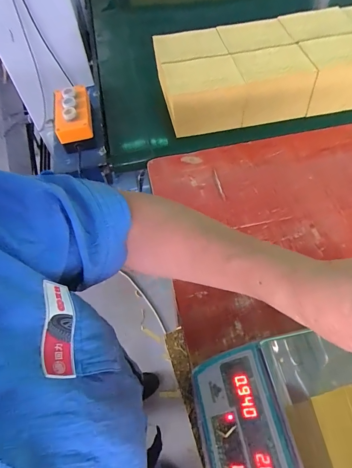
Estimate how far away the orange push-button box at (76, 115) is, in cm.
70.0
